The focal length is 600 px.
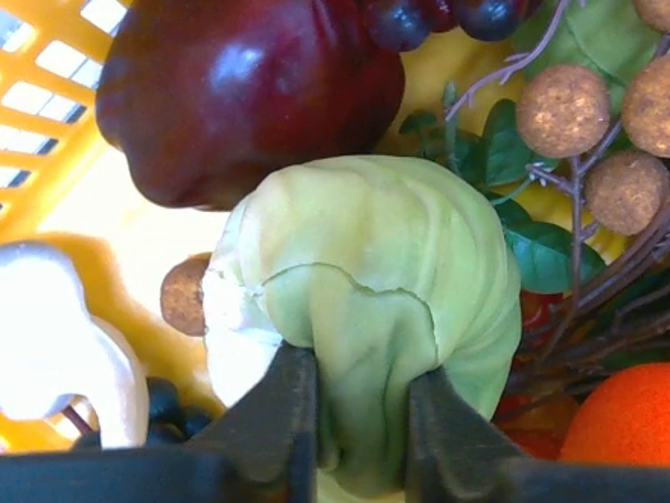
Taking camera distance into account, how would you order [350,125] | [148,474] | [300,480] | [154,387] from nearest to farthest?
[148,474]
[300,480]
[350,125]
[154,387]

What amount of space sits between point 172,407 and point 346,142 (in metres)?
0.113

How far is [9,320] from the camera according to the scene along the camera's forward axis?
20.5 centimetres

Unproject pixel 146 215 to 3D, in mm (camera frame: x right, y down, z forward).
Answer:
(-67, -13, 217)

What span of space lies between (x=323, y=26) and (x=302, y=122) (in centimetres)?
2.4

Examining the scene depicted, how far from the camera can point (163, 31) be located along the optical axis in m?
0.153

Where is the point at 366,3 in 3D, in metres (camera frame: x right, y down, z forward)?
(0.008, -0.062, 0.151)

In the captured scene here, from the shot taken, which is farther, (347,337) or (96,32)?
(96,32)

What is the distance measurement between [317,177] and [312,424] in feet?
0.178

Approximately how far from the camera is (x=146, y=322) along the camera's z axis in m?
0.222

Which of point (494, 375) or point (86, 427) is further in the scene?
point (86, 427)

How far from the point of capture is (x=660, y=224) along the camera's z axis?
14.2 cm

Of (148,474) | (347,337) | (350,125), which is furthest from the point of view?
(350,125)

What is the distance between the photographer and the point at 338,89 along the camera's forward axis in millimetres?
154

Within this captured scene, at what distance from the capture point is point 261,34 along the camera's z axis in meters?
0.145

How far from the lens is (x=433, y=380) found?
0.111 metres

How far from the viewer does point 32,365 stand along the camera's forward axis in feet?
0.675

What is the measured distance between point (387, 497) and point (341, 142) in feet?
0.301

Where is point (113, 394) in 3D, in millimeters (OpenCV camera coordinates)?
(-72, 46, 194)

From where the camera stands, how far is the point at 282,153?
15.9 centimetres

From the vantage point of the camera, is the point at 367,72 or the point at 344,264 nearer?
the point at 344,264

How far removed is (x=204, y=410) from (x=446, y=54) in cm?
15.2

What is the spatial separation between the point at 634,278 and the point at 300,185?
0.326 feet
